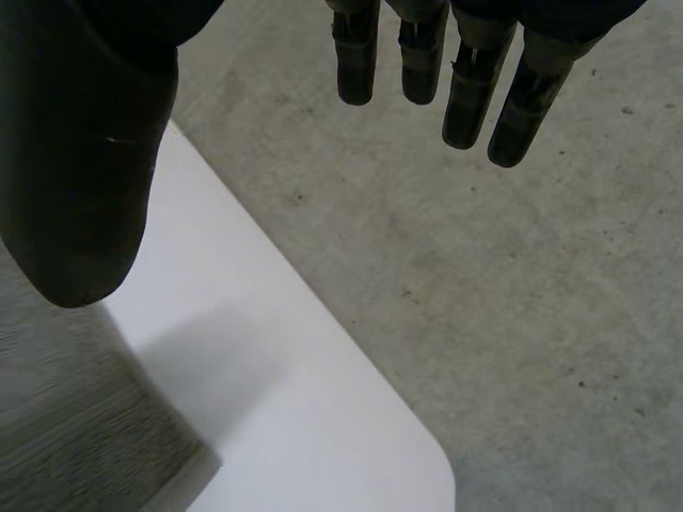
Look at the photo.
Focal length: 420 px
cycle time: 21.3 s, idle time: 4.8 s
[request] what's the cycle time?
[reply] The cycle time is 21.3 s.
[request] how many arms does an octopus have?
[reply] An octopus has eight arms.
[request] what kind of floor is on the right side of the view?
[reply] bare grey concrete
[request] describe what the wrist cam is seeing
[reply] Black robotic fingers hang in from the top over a smooth white surface with a rounded corner, with a grey floor around it.
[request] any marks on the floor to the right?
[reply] Yes, it's mottled with small dark specks scattered over it.
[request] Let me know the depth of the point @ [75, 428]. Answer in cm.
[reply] 27.7 centimetres
